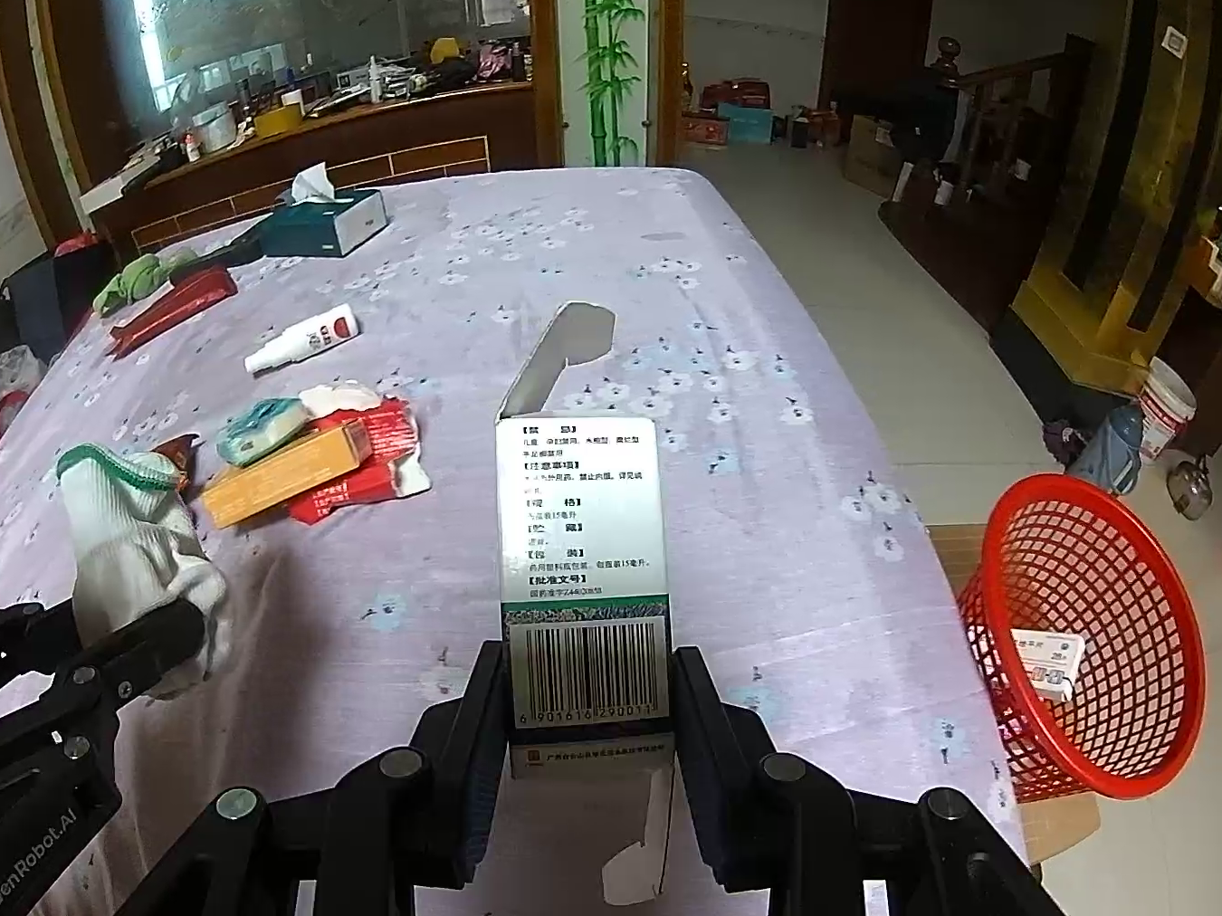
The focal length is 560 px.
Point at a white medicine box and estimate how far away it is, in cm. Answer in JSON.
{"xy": [583, 542], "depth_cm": 11.3}
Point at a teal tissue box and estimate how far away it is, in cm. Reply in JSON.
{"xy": [325, 221], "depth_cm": 49.7}
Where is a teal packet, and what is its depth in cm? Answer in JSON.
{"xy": [262, 429], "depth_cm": 28.6}
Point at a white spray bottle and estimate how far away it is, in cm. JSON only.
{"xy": [302, 338], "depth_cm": 38.8}
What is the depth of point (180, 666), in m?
0.14
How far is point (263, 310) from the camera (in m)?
0.47
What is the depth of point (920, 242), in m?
2.25
